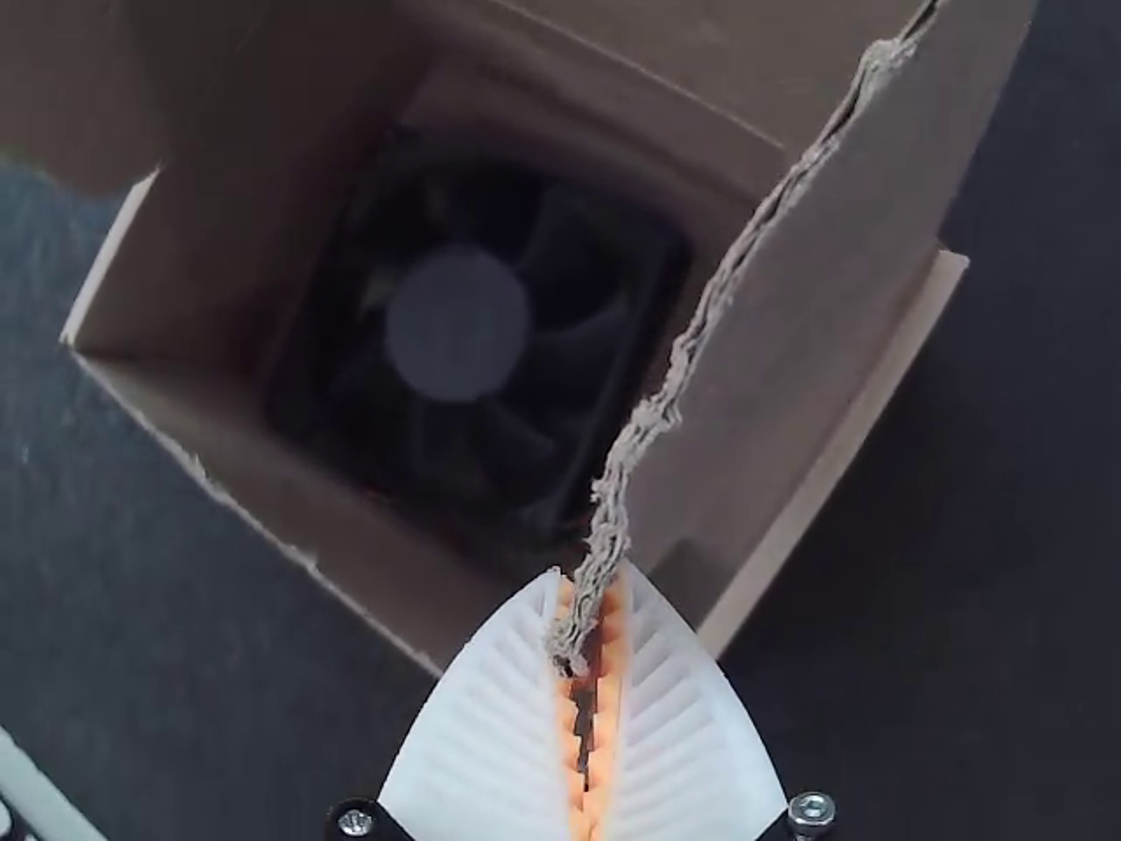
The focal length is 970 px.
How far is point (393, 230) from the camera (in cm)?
26.5
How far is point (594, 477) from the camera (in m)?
0.25
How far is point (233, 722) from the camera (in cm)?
29.7
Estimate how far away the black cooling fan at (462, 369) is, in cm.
27.0
